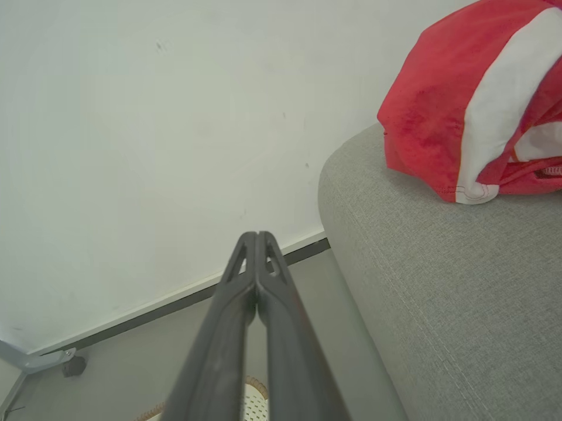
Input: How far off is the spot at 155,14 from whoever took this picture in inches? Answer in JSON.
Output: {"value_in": 18.8}
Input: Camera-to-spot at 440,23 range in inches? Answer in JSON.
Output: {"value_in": 10.2}
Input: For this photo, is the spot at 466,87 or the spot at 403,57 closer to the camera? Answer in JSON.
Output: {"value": "spot at 466,87"}
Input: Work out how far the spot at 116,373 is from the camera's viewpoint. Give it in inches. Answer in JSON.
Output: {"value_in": 29.1}
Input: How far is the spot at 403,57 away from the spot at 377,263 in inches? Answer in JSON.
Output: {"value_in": 17.2}
